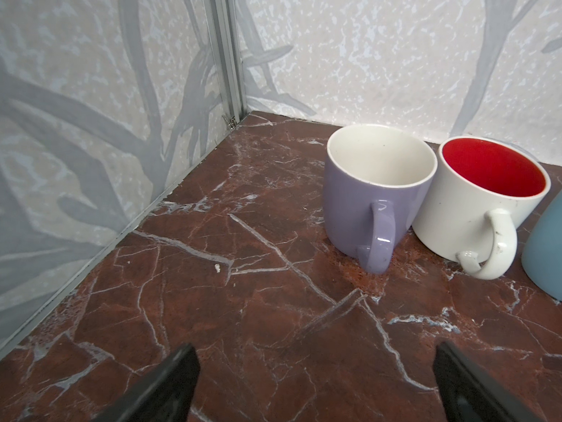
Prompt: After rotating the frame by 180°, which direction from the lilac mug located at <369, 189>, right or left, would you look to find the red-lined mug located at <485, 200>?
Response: left

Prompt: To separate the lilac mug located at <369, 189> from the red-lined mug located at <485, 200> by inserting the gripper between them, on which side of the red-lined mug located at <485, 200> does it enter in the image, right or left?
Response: left

